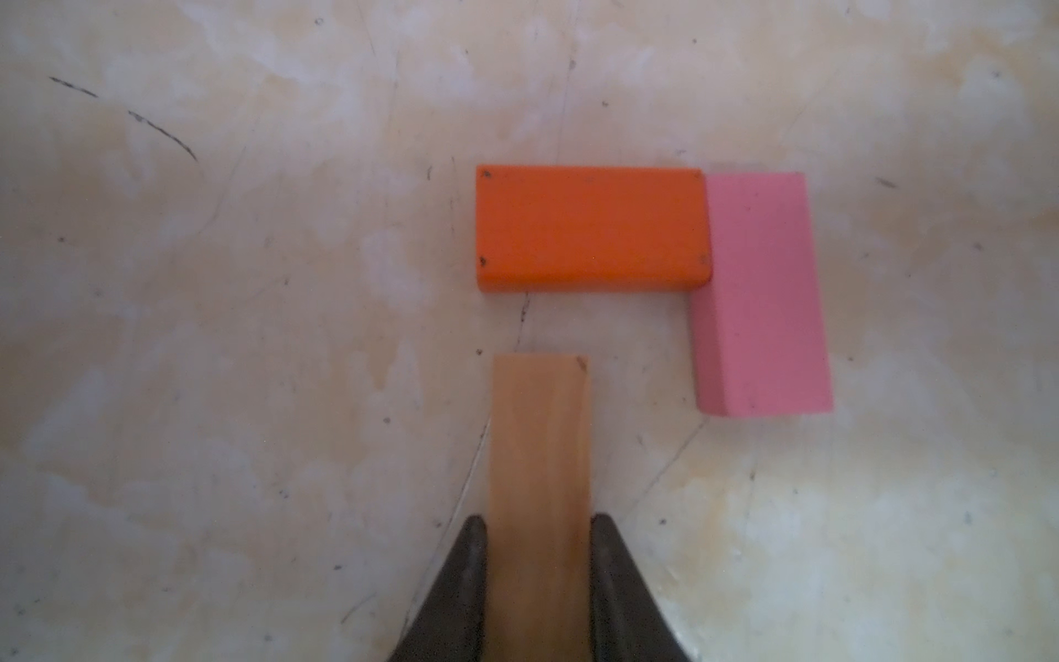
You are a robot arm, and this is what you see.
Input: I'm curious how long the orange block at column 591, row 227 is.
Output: 2.4 in
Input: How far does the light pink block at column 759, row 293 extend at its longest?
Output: 2.4 in
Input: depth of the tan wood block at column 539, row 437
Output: 3.5 in
